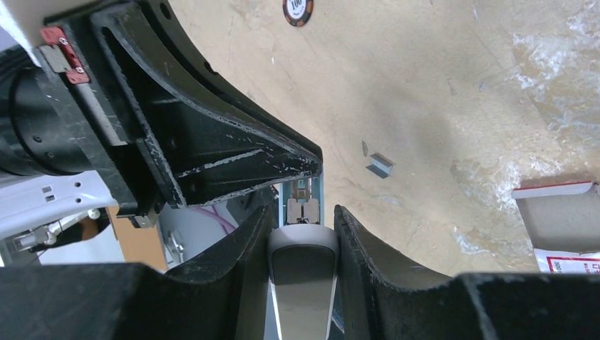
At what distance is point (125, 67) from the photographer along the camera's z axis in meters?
0.126

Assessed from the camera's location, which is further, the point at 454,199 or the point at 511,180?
the point at 454,199

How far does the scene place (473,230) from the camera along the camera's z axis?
0.223m

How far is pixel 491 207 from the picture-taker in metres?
0.209

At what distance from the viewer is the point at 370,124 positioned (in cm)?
26.6

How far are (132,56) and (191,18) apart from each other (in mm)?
386

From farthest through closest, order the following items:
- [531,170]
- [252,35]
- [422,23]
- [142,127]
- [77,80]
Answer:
[252,35] > [422,23] > [531,170] > [142,127] > [77,80]

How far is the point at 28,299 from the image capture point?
0.032m

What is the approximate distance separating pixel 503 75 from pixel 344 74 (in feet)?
0.411

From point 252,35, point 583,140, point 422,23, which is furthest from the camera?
point 252,35

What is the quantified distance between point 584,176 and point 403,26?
147 mm

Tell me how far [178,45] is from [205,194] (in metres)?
0.078

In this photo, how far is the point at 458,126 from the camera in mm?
212

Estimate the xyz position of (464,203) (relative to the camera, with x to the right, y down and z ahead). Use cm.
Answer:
(12.0, 2.5, 22.3)

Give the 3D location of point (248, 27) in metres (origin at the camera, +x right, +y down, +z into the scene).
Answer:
(-0.059, -0.163, 0.357)

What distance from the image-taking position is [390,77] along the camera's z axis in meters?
0.240

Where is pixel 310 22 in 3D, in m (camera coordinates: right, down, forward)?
(0.010, -0.136, 0.286)

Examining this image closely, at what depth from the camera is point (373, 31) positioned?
241mm

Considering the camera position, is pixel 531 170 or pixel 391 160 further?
pixel 391 160

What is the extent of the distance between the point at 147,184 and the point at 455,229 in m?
0.214

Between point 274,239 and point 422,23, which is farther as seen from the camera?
point 422,23

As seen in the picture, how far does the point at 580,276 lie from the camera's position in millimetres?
33

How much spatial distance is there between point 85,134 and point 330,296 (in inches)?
4.92
